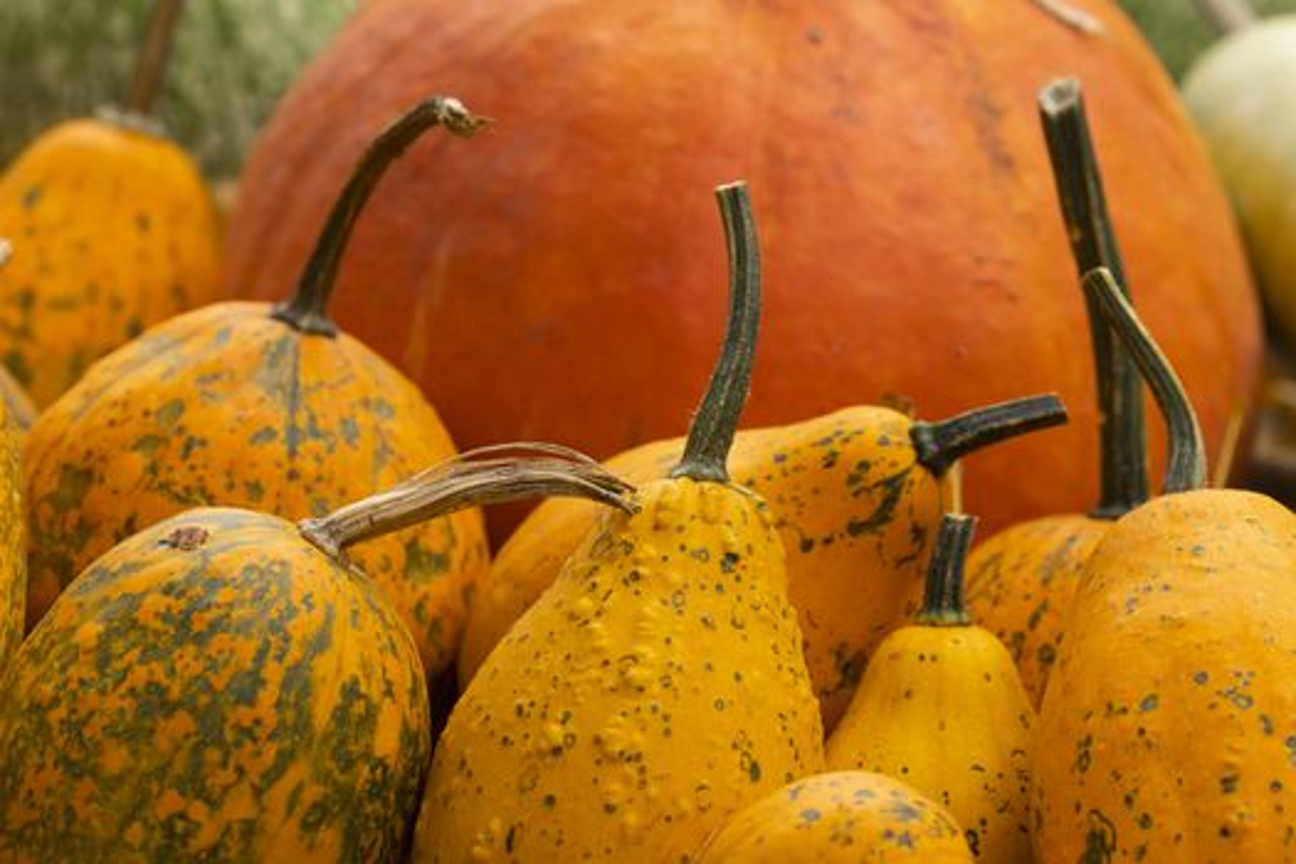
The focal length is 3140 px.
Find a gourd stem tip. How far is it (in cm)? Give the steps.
Location: (731, 349)
Opposite edges: (709, 480), (746, 186)
Size in pixels = sqrt((746 - 709)^2 + (480 - 186)^2) = 296 px
Real size ≈ 6.3 cm
Depth = focal length * real size / size in pixels = 3140 * 6.3 / 296 = 66.8 cm
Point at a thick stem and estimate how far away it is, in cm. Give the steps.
Location: (1104, 341)
Opposite edges: (1060, 80), (1129, 509)
Size in pixels = sqrt((1129 - 1060)^2 + (509 - 80)^2) = 435 px
Real size ≈ 10.7 cm
Depth = focal length * real size / size in pixels = 3140 * 10.7 / 435 = 77.2 cm
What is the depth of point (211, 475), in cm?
73.0
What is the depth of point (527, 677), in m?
0.64
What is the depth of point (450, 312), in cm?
88.9
